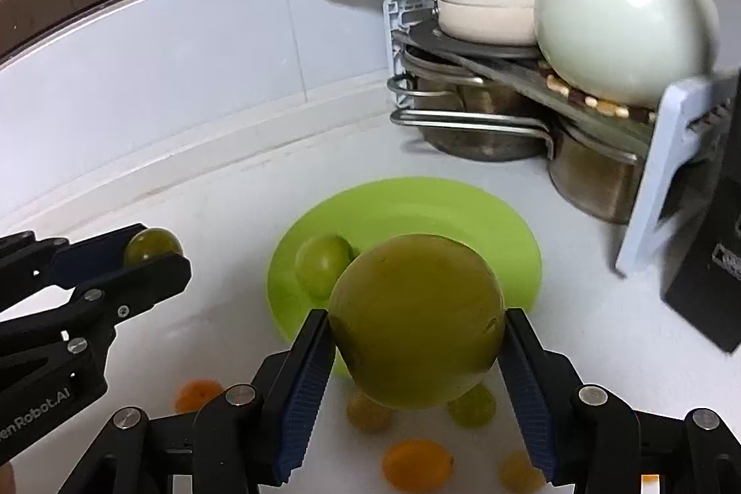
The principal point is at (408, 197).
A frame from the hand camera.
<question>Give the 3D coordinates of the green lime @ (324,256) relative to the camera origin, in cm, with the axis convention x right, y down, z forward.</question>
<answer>-6.7, 3.5, 29.1</answer>
